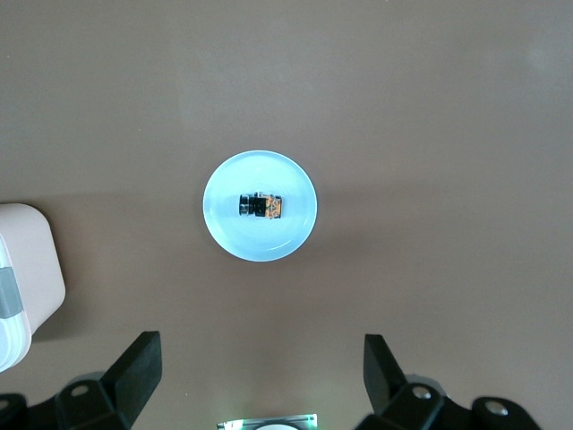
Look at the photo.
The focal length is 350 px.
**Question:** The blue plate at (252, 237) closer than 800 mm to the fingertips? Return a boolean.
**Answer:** True

